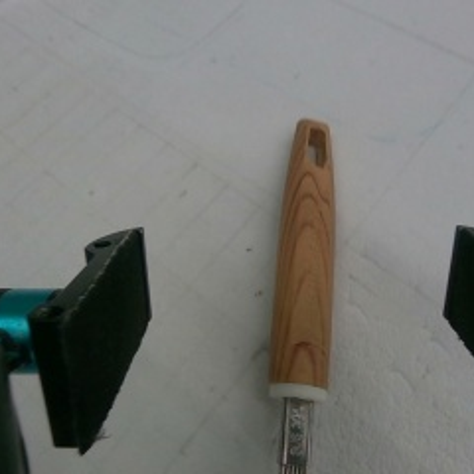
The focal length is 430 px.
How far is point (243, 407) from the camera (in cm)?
15.2
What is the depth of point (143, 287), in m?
0.102
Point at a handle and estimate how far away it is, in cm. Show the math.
Position in the image: (303, 277)
Edges: (277, 258), (332, 261)
Size in the image = √((332 − 277)² + (261 − 258)²) = 55 px
Real size ≈ 2.0 cm
Depth = focal length × real size / size in the image = 430 × 2.0 / 55 = 15.6 cm
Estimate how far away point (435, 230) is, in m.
0.176
